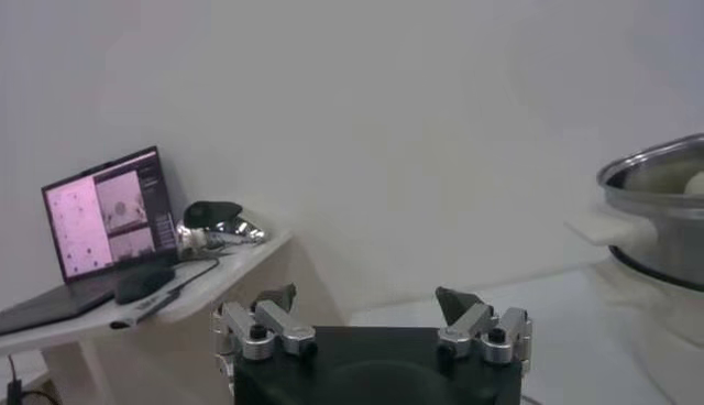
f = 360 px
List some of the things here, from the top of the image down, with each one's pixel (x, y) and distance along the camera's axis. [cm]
- shiny silver object: [650, 184]; 40.7 cm
- white electric cooking pot: [650, 219]; 28.7 cm
- black laptop: [111, 221]; 85.8 cm
- shiny silver object: [241, 230]; 74.0 cm
- black computer mouse: [140, 285]; 56.0 cm

